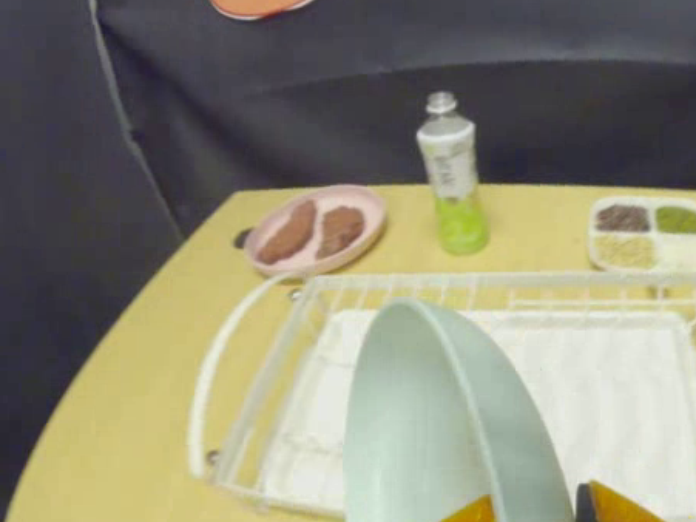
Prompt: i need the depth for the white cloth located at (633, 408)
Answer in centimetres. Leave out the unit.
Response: 34.7

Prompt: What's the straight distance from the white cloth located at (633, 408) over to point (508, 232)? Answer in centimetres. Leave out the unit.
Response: 34.3

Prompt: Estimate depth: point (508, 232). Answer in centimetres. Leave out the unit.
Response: 63.3

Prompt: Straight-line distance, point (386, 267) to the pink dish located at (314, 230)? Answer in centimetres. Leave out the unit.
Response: 15.8

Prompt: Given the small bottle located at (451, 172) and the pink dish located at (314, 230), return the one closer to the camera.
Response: small bottle

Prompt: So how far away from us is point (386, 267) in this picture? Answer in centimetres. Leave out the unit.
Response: 63.5

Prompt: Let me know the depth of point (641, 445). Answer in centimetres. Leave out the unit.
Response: 31.5

